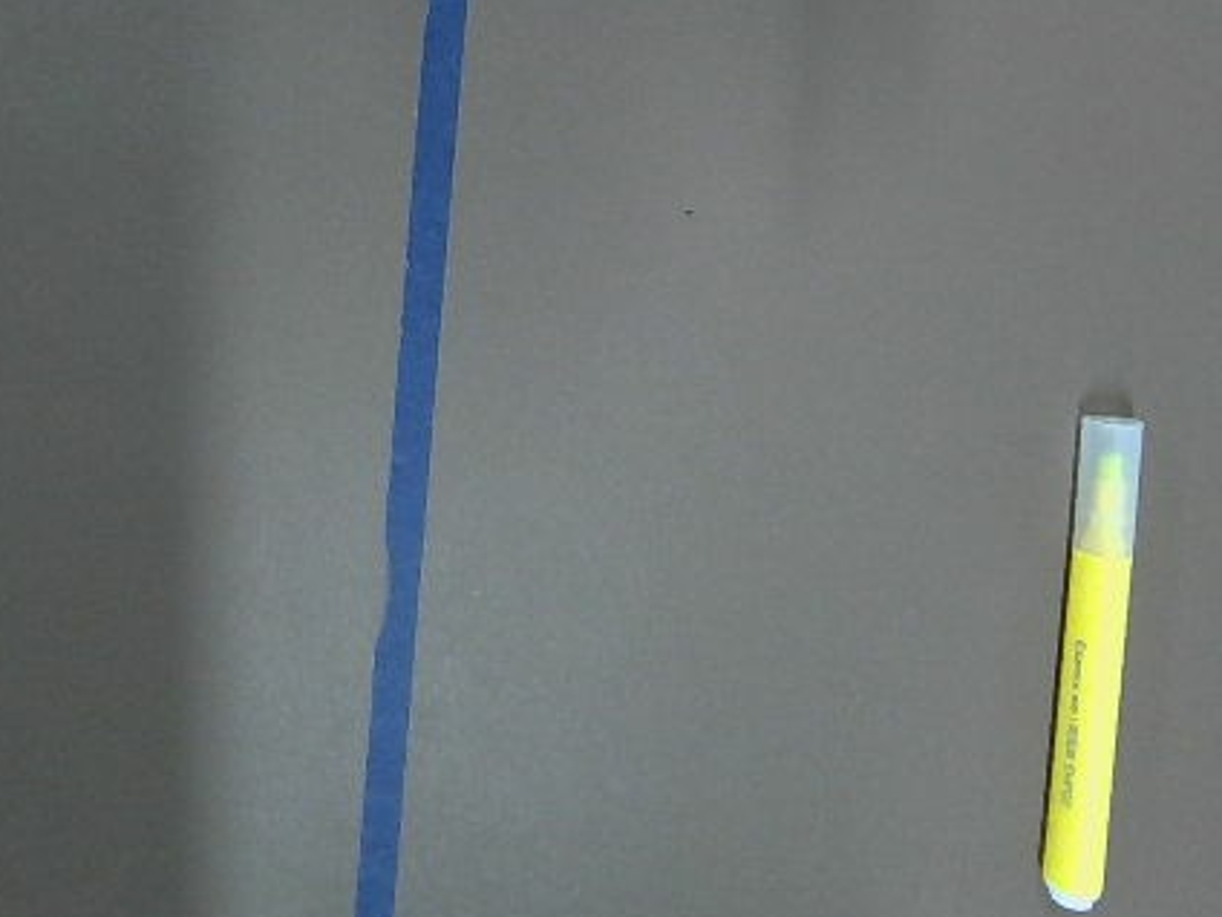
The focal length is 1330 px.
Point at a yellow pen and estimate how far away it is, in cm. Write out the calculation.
Position in the image: (1093, 667)
Edge pixels: (1070, 909), (1112, 417)
Apparent size = sqrt((1112 - 1070)**2 + (909 - 417)**2) = 494 px
Real size ~ 13.7 cm
Depth = focal length * real size / apparent size = 1330 * 13.7 / 494 = 36.9 cm
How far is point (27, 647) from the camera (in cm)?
33.7
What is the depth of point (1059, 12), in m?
0.35
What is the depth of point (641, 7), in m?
0.34
